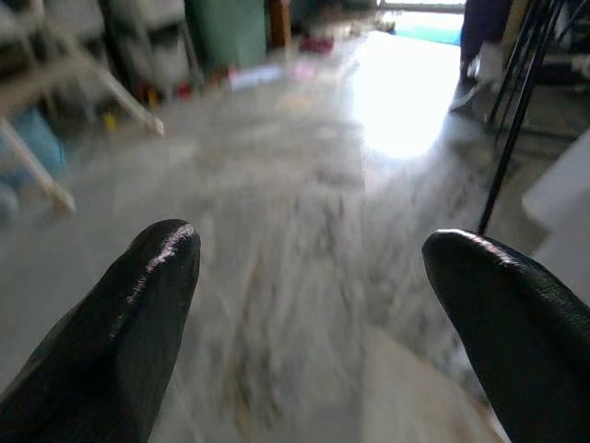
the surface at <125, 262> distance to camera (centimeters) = 7.5
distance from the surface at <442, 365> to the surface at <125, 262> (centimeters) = 91.6
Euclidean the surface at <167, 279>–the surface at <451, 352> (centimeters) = 92.8
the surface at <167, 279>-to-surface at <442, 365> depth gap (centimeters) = 77.6
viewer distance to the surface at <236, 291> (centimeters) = 101.8
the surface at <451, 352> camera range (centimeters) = 87.2
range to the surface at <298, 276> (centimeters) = 104.2
